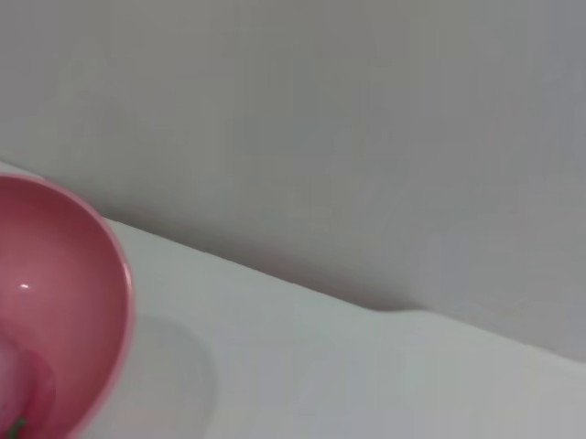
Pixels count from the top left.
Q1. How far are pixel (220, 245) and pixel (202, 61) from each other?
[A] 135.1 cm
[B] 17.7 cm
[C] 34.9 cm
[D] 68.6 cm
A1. [B]

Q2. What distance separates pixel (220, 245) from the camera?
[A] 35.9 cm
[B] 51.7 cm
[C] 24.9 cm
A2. [B]

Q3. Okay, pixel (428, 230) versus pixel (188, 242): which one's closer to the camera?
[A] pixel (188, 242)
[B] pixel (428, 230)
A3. [B]

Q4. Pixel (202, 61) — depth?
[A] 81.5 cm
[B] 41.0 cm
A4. [B]

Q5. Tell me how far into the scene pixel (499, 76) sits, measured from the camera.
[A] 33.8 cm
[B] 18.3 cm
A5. [A]

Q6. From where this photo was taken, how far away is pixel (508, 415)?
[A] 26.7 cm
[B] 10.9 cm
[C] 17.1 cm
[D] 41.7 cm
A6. [D]

